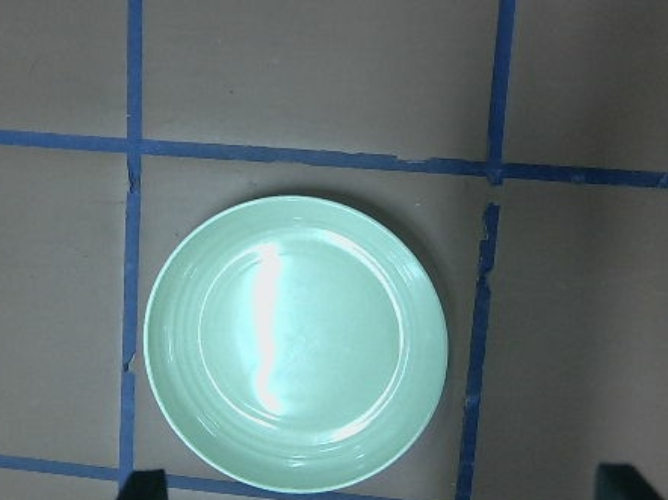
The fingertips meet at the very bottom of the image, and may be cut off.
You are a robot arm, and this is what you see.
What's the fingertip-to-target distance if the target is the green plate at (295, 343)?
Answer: 32.3 cm
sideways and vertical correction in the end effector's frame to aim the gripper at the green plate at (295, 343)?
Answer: left: 3.1 cm, then down: 5.3 cm
